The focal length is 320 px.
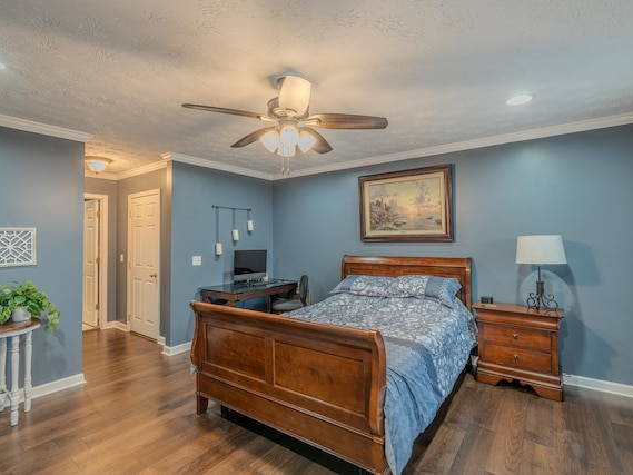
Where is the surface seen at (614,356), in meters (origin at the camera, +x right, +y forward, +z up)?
(2.70, 2.91, -1.08)

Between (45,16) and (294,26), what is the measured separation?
3.92 feet

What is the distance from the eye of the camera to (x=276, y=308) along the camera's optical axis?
4382 millimetres

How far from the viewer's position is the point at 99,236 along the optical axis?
16.9 feet

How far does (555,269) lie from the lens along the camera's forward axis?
10.3 feet

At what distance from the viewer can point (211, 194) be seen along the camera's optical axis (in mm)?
4547

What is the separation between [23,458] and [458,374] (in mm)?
3202

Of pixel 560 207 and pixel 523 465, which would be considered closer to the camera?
pixel 523 465

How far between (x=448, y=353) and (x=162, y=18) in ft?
9.53

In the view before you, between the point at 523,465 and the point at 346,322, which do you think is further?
the point at 346,322

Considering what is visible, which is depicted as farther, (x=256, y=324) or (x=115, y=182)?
(x=115, y=182)

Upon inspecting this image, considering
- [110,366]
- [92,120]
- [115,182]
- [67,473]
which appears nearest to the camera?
[67,473]

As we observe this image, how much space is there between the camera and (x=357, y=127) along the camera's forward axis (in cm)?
218

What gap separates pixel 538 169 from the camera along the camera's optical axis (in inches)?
128

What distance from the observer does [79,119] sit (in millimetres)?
2861

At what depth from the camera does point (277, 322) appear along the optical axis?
6.84ft

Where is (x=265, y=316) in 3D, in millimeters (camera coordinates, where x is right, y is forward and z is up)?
(-342, 2166, -529)

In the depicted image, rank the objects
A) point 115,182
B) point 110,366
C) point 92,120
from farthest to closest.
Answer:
point 115,182 > point 110,366 > point 92,120

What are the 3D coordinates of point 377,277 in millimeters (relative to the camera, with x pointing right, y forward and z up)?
(767, 4035, -501)

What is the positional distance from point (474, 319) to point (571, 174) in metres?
1.72

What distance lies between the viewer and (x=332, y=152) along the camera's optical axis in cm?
405

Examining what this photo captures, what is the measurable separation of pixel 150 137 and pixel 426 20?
2.87 metres

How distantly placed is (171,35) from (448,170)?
3.07m
